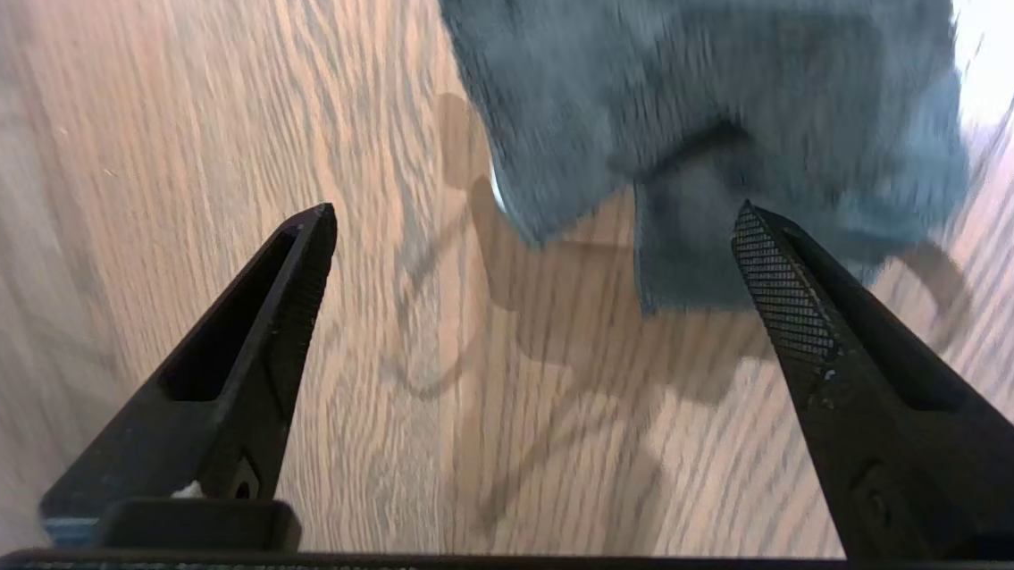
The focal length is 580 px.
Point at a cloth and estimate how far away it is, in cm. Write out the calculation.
Location: (705, 105)
Endpoints: (482, 119), (959, 119)
Apparent span = 959 - 482 = 477 px
Actual span ≈ 12.6 cm
Depth = focal length × actual span / apparent span = 580 × 12.6 / 477 = 15.3 cm
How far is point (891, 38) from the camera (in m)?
0.123
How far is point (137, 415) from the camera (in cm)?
6.9
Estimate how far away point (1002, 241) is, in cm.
16.2
